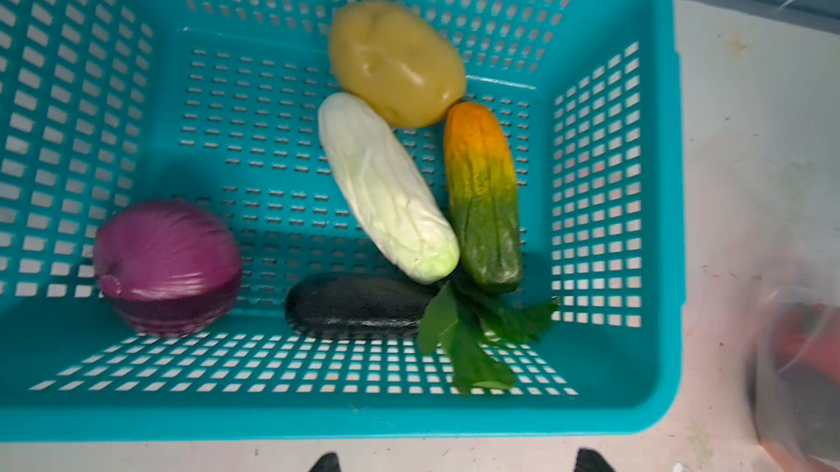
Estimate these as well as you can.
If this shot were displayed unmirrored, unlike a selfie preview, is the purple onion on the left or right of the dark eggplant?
Left
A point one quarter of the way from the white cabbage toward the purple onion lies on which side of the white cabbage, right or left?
Left
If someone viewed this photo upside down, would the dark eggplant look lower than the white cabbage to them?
No
